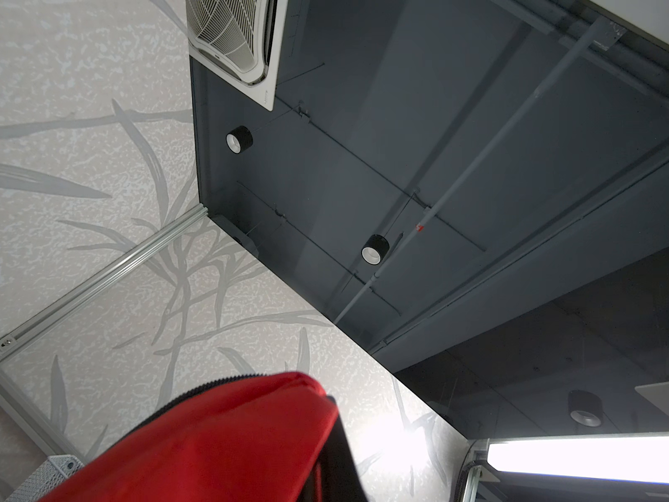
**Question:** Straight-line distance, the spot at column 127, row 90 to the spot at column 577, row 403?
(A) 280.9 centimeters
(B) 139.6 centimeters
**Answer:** (A)

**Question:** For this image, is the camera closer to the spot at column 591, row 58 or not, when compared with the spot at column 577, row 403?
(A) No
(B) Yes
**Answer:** (B)

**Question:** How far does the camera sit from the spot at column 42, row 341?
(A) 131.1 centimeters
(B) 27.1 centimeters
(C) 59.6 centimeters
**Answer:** (C)

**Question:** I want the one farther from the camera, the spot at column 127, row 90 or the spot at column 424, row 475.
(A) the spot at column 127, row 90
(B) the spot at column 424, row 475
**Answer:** (B)

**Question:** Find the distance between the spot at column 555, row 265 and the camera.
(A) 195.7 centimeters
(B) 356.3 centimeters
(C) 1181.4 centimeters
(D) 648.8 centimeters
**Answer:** (A)

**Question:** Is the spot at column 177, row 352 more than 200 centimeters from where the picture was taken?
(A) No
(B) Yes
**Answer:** (A)

